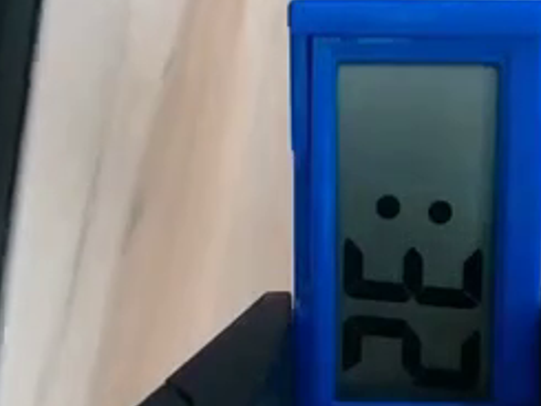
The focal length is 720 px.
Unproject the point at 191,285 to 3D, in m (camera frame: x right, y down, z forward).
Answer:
(-0.019, 0.020, 0.177)

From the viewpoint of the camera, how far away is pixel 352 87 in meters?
0.090

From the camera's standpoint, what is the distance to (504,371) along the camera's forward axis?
3.52 inches

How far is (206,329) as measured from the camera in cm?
17.7

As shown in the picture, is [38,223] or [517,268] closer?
[517,268]

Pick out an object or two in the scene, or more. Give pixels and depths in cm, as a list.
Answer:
- small blue digital clock [422,228]: 9.1 cm

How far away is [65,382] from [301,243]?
4.54 inches

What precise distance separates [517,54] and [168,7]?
10.8cm

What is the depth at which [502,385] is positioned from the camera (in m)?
0.090

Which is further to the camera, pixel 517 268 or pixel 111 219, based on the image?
pixel 111 219

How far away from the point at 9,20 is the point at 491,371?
0.146 meters

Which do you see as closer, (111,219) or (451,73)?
(451,73)

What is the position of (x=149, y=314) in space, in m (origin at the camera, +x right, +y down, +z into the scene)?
(-0.029, 0.027, 0.180)

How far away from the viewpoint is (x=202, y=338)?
0.177 meters

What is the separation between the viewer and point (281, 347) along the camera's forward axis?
3.30 inches

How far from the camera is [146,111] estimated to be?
17.7cm

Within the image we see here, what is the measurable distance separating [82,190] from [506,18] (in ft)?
0.406

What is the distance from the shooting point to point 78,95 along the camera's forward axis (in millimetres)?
181
